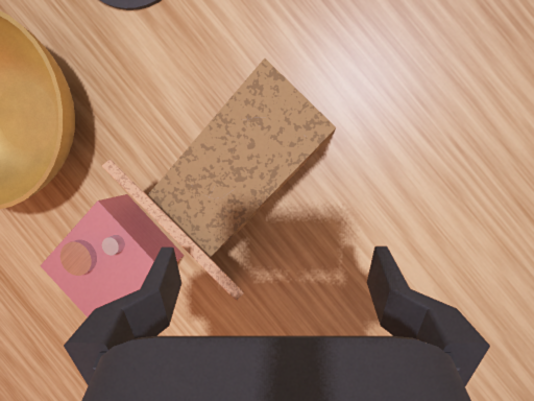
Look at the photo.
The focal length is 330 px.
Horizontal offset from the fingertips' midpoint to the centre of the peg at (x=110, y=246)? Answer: 0.120 meters
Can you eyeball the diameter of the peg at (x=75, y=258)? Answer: 0.024 meters
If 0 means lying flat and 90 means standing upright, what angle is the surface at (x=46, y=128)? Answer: 0°
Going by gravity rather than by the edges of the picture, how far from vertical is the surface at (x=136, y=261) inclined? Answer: 90°
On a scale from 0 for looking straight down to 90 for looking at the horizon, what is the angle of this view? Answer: 13°
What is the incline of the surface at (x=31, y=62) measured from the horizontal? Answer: 37°
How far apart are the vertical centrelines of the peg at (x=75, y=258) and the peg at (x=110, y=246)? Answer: 0.030 meters
